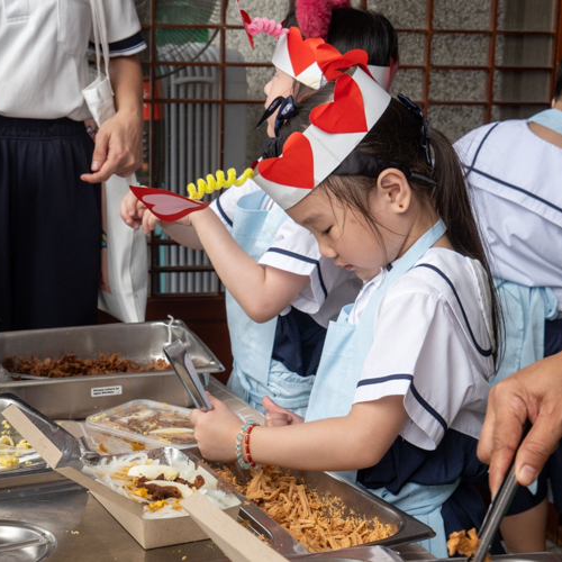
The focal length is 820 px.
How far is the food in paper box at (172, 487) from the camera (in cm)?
111.7
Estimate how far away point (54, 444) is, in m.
1.140
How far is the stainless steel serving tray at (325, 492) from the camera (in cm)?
109.3
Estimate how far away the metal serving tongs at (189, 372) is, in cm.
138.4
